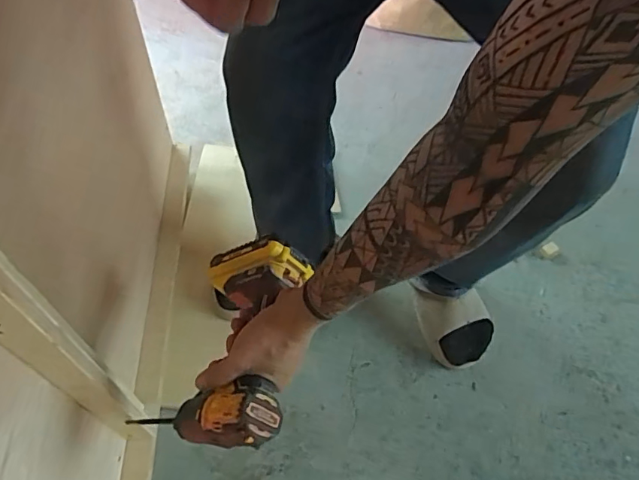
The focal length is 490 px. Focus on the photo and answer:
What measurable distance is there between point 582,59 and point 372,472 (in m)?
0.734

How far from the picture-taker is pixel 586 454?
32.45 inches

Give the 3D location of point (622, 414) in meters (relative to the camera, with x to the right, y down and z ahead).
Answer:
(0.531, 0.305, 0.856)

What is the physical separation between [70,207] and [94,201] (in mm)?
72

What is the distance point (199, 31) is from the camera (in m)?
1.472

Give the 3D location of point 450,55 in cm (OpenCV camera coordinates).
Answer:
(35.7, -50.3, 133.0)

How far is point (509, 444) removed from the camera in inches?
32.58

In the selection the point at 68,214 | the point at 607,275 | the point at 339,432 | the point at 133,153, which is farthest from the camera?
the point at 607,275

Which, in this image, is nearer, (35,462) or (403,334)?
(35,462)

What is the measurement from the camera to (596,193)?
55.6 cm

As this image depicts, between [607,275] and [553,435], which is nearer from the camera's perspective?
[553,435]

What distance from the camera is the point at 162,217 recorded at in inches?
36.62

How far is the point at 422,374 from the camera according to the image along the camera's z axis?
88.4cm

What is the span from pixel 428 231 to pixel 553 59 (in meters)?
0.151

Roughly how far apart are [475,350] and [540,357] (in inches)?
5.74

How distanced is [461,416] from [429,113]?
2.535 feet

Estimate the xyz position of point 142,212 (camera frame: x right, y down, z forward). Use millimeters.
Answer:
(-293, -45, 809)

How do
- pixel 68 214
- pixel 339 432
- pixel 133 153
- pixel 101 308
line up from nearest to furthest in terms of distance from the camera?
pixel 68 214 → pixel 101 308 → pixel 133 153 → pixel 339 432

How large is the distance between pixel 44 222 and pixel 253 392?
0.886 feet

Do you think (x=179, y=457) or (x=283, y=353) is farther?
(x=179, y=457)

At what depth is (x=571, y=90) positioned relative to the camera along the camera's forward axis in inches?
10.06

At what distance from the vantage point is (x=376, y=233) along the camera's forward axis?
40.1 centimetres

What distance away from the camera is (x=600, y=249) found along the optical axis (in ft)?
3.401
